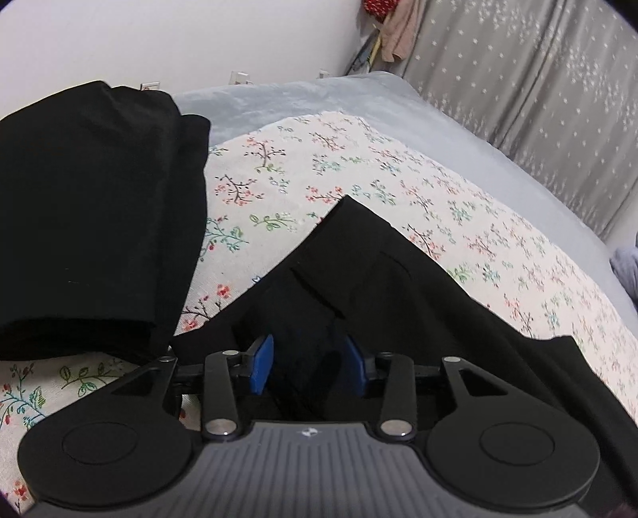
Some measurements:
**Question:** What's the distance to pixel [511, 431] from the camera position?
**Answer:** Estimated at 5 cm.

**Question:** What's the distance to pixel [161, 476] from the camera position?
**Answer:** Estimated at 4 cm.

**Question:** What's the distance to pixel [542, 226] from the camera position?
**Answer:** Estimated at 53 cm.

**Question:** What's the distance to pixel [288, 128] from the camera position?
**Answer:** Estimated at 39 cm.

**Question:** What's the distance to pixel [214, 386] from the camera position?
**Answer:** Estimated at 8 cm.

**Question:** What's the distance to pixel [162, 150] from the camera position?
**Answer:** Estimated at 19 cm.

